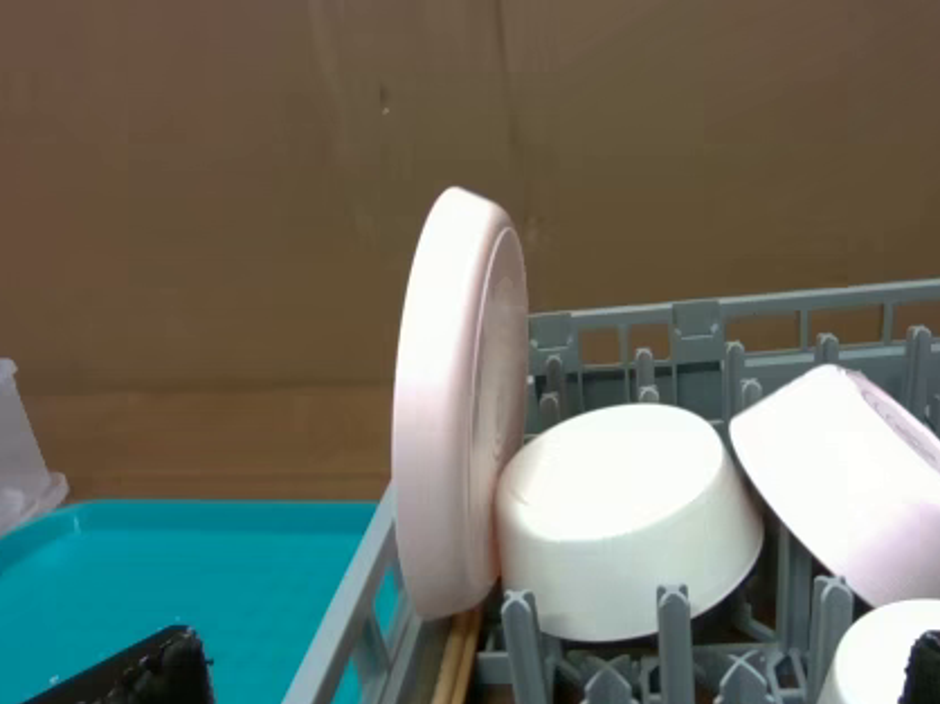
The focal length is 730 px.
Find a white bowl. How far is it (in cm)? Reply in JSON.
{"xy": [628, 518], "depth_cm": 27.1}
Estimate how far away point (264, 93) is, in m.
0.591
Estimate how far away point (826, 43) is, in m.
0.505
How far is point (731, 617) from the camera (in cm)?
32.5
